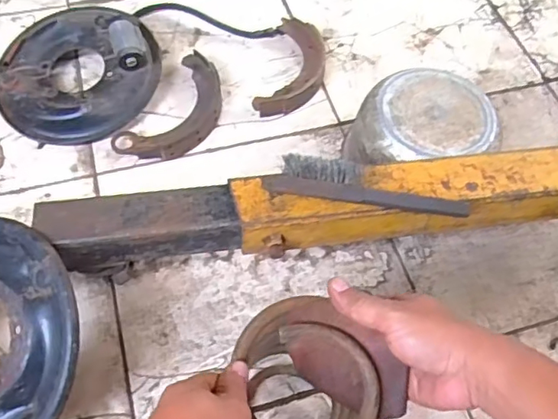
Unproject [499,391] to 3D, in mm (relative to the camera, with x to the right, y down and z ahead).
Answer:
(141, 117, 358)

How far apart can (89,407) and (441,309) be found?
48.7 centimetres

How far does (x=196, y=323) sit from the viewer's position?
0.748 metres

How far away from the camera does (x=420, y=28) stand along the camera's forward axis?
1051mm

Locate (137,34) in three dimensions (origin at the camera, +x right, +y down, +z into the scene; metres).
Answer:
(-0.229, -0.282, 0.904)

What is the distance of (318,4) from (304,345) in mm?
808

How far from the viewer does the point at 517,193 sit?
678 mm

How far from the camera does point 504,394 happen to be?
354 millimetres

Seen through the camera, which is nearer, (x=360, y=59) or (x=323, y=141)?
(x=323, y=141)

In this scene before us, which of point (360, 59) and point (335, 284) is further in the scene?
point (360, 59)

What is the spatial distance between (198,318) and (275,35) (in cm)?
54.5

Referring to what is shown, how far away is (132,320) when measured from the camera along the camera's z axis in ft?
2.441

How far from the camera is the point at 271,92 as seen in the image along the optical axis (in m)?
0.940

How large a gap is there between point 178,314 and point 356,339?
369mm

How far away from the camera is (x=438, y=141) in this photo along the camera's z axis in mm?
765

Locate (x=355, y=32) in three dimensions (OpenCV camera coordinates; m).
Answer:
(0.142, -0.326, 1.031)

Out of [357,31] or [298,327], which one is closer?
[298,327]

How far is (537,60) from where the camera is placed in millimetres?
1018

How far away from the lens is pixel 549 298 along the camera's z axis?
0.794 m

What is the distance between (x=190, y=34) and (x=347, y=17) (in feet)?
0.973

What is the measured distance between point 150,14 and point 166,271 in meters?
0.506

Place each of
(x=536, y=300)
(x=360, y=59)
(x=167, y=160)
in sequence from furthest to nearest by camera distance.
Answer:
(x=360, y=59)
(x=167, y=160)
(x=536, y=300)

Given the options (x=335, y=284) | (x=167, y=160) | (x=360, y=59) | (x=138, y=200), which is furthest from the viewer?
(x=360, y=59)
